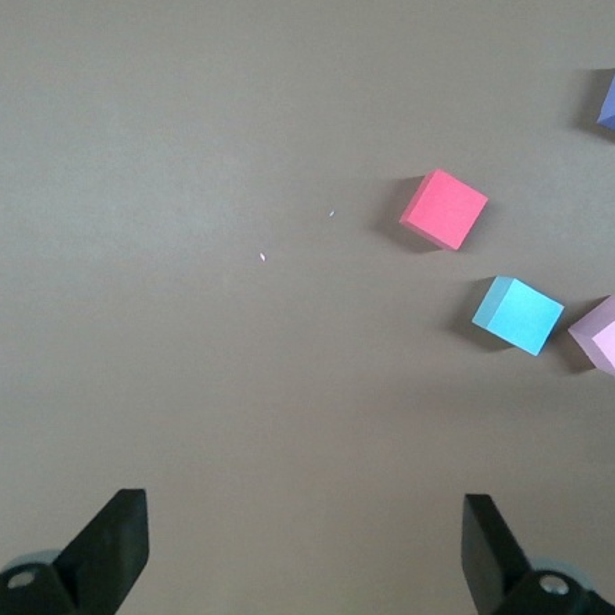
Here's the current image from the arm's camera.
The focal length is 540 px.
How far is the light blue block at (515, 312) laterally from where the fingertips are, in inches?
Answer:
For the light blue block at (515, 312): 7.5 in to the right.
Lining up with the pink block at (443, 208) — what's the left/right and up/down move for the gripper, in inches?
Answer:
Shift 4.4 in to the right and 5.4 in up.
